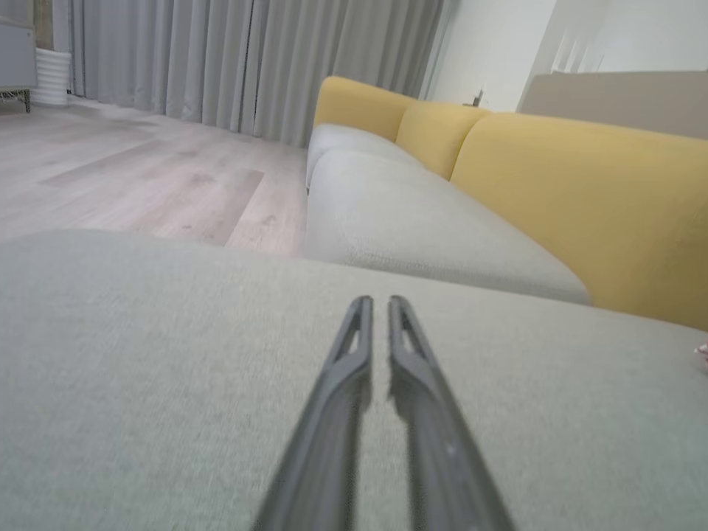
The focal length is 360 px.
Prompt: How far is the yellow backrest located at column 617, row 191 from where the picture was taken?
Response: The camera depth at the yellow backrest located at column 617, row 191 is 29.4 in.

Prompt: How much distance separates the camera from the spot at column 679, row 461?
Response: The spot at column 679, row 461 is at a depth of 9.1 in.

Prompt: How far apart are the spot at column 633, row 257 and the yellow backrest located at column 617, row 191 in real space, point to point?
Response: Going straight from the spot at column 633, row 257 to the yellow backrest located at column 617, row 191 covers 6.4 in.

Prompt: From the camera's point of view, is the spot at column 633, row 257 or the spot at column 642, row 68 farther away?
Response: Between the spot at column 642, row 68 and the spot at column 633, row 257, the object deeper in the scene is the spot at column 642, row 68.

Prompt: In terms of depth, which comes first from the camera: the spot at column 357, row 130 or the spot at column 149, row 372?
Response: Of the spot at column 357, row 130 and the spot at column 149, row 372, the lower depth value goes to the spot at column 149, row 372.

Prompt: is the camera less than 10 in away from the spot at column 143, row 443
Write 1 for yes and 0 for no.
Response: 1

